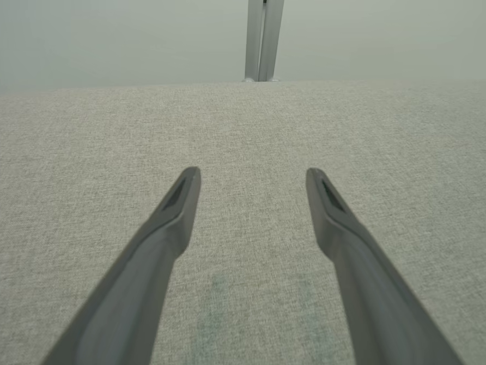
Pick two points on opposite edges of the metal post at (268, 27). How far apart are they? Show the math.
Physical size ≈ 7.7 cm
Endpoints: (246, 26), (280, 28)
Size in the image = √((280 − 246)² + (28 − 26)²) = 34 px
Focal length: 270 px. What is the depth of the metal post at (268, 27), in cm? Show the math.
Depth = focal length × physical size / size in the image = 270 × 7.7 / 34 = 61.1 cm
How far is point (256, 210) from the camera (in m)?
0.182
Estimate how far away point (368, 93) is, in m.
0.349
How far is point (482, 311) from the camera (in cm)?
14.3
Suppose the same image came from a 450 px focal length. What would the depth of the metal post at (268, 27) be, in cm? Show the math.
Depth = focal length × physical size / size in the image = 450 × 7.7 / 34 = 101.9 cm
